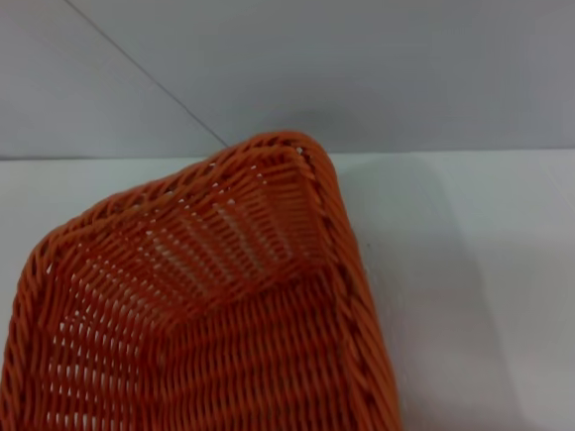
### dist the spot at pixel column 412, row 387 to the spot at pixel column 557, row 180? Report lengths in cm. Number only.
13.0

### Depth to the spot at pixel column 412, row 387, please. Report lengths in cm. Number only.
29.8

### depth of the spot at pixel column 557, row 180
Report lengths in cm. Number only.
31.2

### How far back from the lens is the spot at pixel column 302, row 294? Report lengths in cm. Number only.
34.6

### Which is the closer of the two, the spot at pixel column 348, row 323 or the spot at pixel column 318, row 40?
spot at pixel column 348, row 323

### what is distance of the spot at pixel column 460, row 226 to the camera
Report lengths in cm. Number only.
32.7

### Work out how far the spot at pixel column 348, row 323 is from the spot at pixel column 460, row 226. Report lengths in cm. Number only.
12.8

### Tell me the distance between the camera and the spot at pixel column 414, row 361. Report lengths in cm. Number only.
30.4

